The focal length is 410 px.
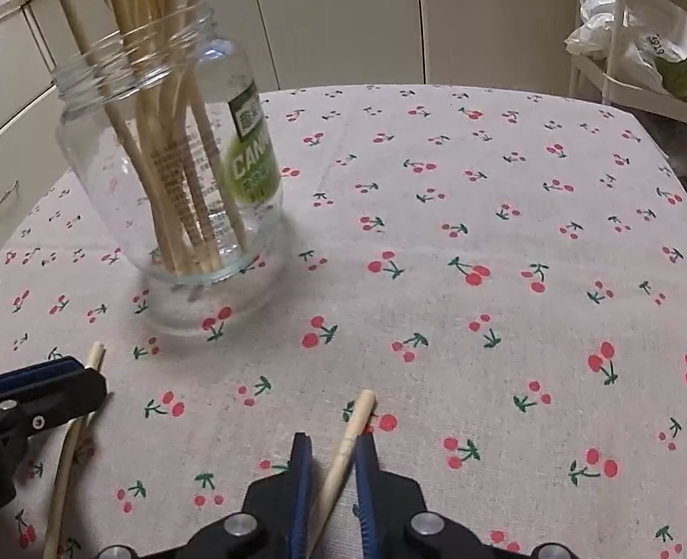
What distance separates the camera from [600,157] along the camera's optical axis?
0.701 feet

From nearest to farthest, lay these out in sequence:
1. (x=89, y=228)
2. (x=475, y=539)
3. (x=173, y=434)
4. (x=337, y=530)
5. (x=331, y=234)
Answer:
(x=475, y=539) < (x=337, y=530) < (x=173, y=434) < (x=331, y=234) < (x=89, y=228)

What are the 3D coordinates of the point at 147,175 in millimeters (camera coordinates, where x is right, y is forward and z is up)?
(-68, 130, 39)

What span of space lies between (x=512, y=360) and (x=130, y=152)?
152 millimetres

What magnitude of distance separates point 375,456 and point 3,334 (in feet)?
0.76

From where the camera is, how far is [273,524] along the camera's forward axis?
7.2 centimetres

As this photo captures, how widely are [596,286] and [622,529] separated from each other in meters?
0.10

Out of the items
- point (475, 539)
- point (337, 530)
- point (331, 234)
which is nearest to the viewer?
point (475, 539)

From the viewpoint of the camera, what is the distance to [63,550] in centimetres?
10.0

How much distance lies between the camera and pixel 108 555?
0.05 meters

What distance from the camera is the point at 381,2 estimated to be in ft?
2.47

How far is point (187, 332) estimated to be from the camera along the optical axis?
164mm

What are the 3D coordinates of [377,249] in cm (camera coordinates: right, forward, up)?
(1.5, 18.1, 1.4)

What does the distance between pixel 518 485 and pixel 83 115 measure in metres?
0.19

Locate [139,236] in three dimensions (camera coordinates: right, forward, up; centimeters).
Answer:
(-8.2, 15.0, 2.0)

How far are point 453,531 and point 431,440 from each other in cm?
5.3

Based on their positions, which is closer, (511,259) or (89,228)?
(511,259)

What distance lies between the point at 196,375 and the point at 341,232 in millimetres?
92

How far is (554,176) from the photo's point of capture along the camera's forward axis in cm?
20.4

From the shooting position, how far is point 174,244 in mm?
154

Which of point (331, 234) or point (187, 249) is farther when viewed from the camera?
point (331, 234)

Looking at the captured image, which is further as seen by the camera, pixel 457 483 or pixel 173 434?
pixel 173 434

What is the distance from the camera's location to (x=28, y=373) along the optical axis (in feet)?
0.42
